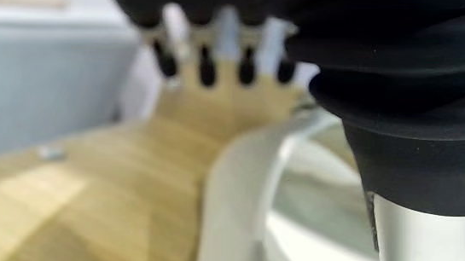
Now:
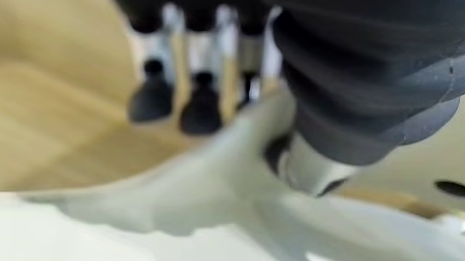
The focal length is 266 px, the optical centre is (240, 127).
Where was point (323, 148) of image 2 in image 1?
on the gripper
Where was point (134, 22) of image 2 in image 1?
on the gripper
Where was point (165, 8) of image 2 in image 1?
on the gripper
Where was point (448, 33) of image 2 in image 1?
on the gripper
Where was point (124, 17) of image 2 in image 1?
on the gripper
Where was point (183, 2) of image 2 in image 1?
on the gripper
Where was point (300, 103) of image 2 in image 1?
on the gripper
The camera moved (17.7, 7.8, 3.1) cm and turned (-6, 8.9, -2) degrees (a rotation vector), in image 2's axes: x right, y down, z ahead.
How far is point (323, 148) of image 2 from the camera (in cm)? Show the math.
In image 1: it moves with the camera, so can't triangulate
Depth ≈ 8.4 cm
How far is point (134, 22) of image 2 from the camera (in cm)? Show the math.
In image 1: it moves with the camera, so can't triangulate
Depth ≈ 10.6 cm
